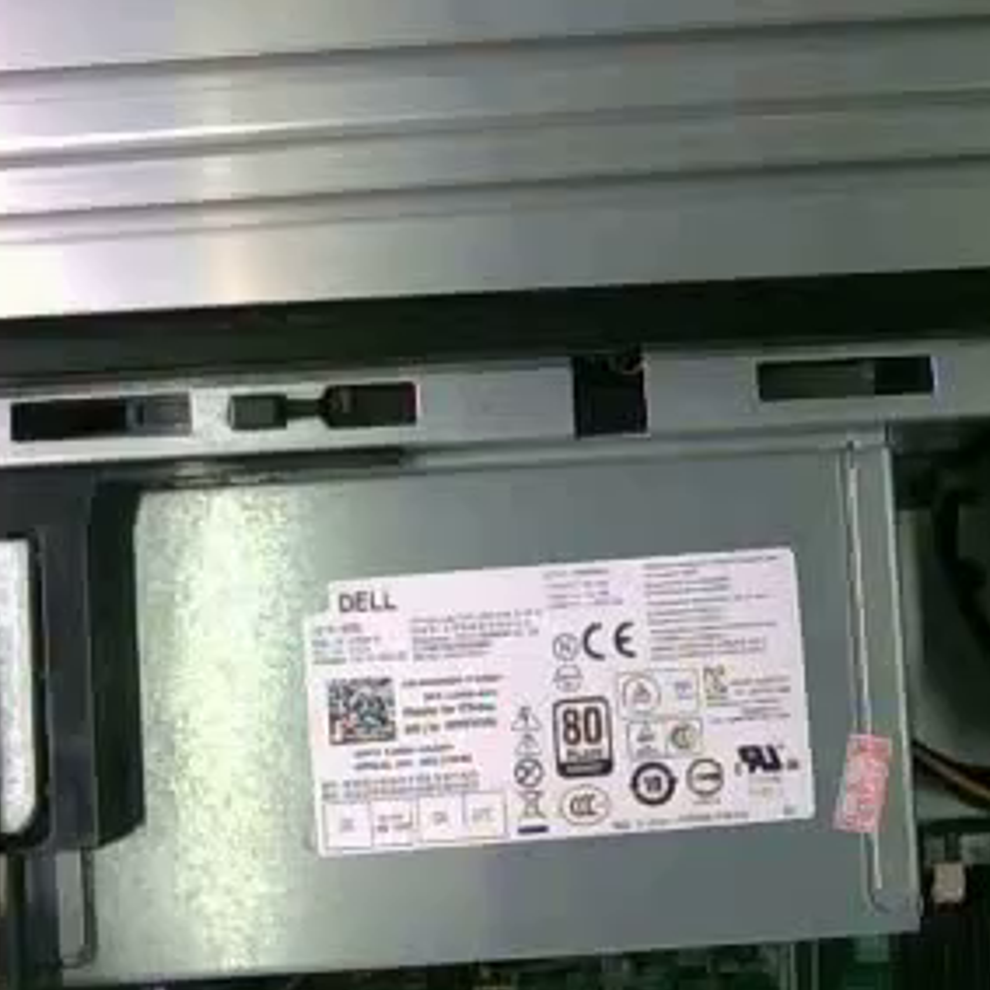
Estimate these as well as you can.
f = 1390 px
Longest visible extent of the power-supply box at (522, 701)?
Measured along its longest side, the power-supply box at (522, 701) is about 4.6 inches.
Determine the physical width of the power-supply box at (522, 701).
Measured across, the power-supply box at (522, 701) comes to 3.0 inches.
What's the depth to the power-supply box at (522, 701)?
From where the picture was taken, the power-supply box at (522, 701) is about 8.5 inches away.
